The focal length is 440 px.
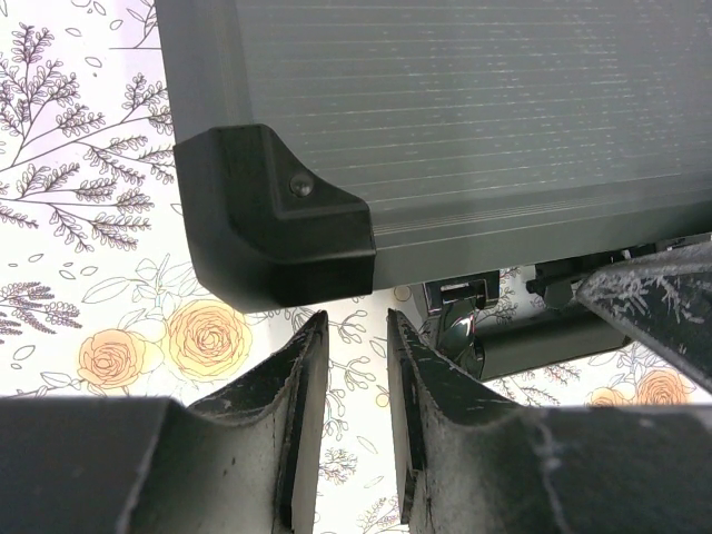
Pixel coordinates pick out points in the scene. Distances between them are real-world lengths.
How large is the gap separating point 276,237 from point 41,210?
14.2cm

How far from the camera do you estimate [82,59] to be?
0.194m

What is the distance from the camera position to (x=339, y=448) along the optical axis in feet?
0.695

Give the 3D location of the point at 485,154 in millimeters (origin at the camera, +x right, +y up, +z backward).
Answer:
(36, 33, -127)

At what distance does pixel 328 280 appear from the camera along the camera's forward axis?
117 millimetres

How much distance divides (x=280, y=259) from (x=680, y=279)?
0.122 meters

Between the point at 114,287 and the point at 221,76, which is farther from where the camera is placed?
the point at 114,287

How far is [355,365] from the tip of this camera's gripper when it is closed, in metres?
0.073

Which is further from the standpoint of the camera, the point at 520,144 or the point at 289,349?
the point at 520,144

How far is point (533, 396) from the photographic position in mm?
238

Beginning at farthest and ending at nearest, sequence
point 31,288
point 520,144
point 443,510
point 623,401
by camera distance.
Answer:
point 623,401 > point 31,288 > point 520,144 > point 443,510

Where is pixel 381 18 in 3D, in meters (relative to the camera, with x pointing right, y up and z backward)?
(0.005, 0.070, -0.122)

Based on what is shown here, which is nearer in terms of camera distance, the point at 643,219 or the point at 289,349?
the point at 289,349

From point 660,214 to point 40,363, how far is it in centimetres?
24.6

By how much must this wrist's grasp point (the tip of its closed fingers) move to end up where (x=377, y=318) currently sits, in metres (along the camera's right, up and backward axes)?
(0.010, -0.006, -0.071)

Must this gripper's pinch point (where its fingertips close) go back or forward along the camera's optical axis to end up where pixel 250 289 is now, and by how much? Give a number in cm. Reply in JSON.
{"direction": "back", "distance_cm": 3.4}

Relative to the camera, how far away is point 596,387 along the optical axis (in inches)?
9.78

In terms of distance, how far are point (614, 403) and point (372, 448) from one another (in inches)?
5.67

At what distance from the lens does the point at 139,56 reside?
0.200m

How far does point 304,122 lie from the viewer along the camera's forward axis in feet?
0.374

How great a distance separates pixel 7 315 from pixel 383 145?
176 mm

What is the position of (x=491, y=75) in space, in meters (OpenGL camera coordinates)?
(0.038, 0.057, -0.129)

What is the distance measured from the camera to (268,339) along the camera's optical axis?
0.679ft

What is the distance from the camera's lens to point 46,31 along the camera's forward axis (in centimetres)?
19.2

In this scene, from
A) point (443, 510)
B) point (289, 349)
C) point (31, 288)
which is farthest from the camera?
point (31, 288)

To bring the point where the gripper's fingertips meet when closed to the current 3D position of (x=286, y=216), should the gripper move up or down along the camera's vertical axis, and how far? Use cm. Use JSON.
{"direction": "up", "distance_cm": 3.3}

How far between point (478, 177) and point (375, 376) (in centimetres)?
12.5
